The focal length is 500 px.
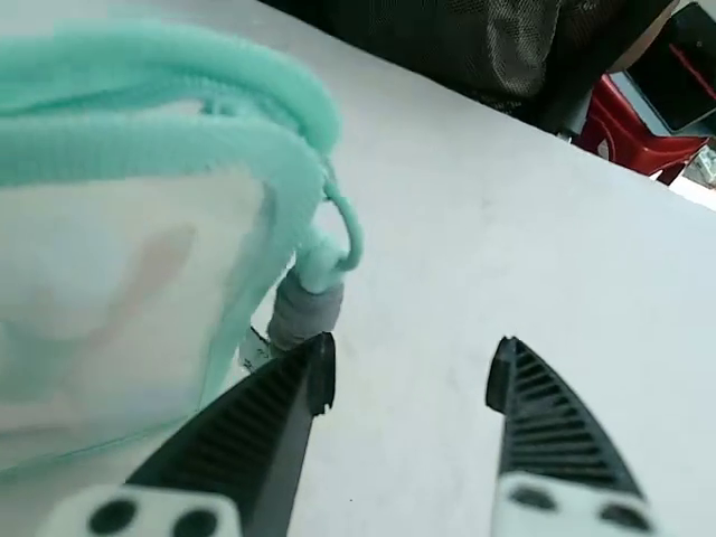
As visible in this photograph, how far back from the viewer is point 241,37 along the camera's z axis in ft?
1.357

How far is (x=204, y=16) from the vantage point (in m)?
0.416

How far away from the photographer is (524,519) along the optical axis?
0.077m

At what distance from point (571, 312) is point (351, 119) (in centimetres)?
21.8

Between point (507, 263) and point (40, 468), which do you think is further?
point (507, 263)

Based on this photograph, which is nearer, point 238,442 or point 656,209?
point 238,442

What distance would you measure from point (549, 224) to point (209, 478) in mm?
355

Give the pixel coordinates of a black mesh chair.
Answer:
(493, 52)

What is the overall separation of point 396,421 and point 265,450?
19.9 cm

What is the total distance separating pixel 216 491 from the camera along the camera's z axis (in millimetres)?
79

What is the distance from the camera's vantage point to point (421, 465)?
269 millimetres

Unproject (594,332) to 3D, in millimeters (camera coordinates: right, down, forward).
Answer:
(153, 43, 344)

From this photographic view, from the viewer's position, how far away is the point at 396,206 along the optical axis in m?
0.360

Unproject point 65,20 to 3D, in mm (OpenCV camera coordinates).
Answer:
(-227, -186, 377)

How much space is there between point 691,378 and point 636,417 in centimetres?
6.3

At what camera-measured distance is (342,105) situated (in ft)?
1.320

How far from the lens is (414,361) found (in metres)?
0.300

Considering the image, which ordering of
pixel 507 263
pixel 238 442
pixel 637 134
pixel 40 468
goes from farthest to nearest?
pixel 637 134
pixel 507 263
pixel 40 468
pixel 238 442
